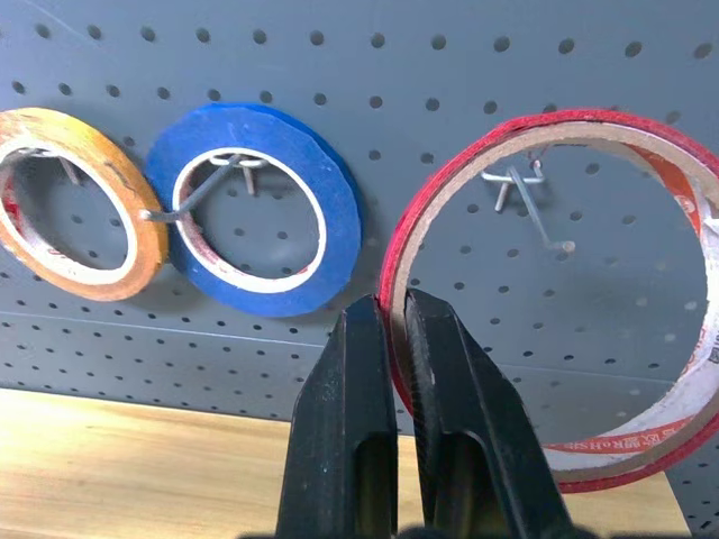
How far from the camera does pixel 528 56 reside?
170mm

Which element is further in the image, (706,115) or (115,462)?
(115,462)

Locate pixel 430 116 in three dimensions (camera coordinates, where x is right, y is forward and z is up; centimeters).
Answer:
(3.3, 18.7, 6.5)

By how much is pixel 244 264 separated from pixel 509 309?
0.489ft

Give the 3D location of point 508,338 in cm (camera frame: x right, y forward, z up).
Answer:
(9.1, 26.1, -4.1)

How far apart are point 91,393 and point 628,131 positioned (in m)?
0.395

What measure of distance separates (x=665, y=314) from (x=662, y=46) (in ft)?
0.465

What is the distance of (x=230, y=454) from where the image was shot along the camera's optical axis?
32.2cm

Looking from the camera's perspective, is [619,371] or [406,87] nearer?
[406,87]

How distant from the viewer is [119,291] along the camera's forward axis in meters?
0.239

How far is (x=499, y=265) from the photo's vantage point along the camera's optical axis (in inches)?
9.00

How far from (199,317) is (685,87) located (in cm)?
27.3

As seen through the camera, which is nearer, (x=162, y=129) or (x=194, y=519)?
(x=162, y=129)

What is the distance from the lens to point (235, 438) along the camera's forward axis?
0.332 m

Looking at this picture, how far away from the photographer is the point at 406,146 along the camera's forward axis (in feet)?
0.644

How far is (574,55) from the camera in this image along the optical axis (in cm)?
16.8

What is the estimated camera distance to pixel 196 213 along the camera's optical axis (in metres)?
0.228

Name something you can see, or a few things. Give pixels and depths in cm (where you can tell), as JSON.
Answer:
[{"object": "bare metal hook", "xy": [520, 183], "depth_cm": 20.1}, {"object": "red tape ring", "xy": [549, 303]}]
